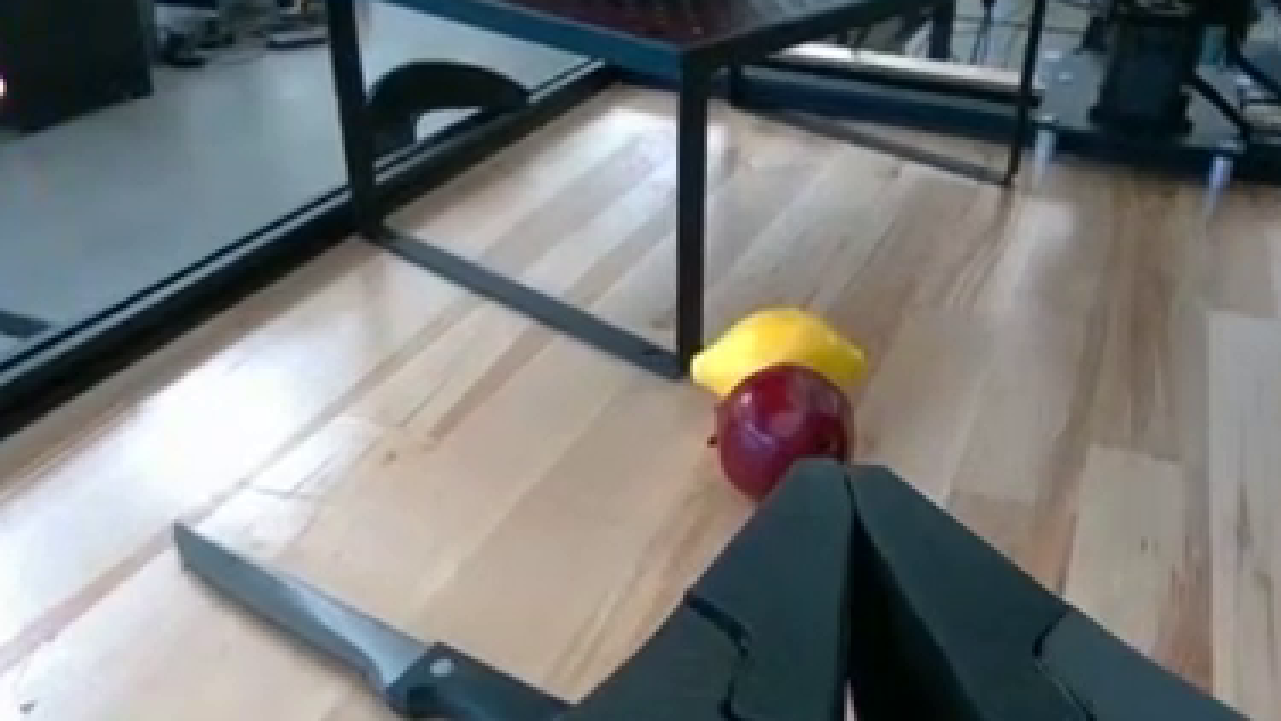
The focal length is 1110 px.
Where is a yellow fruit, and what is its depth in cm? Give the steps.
Position in the image: (780, 336)
Endpoints: (697, 356), (854, 347)
Size in pixels = √((854 - 697)² + (356 - 347)²) = 157 px
Physical size ≈ 6.0 cm
Depth = focal length · physical size / size in pixels = 1110 · 6.0 / 157 = 42.4 cm
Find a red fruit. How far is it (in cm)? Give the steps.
Position in the image: (787, 411)
Endpoints: (718, 453), (843, 396)
Size in pixels = √((843 - 718)² + (453 - 396)²) = 137 px
Physical size ≈ 4.6 cm
Depth = focal length · physical size / size in pixels = 1110 · 4.6 / 137 = 37.3 cm
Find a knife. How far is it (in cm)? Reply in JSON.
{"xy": [432, 678], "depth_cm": 29.2}
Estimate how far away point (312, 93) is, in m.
3.528
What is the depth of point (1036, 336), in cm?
50.8
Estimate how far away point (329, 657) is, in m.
0.309
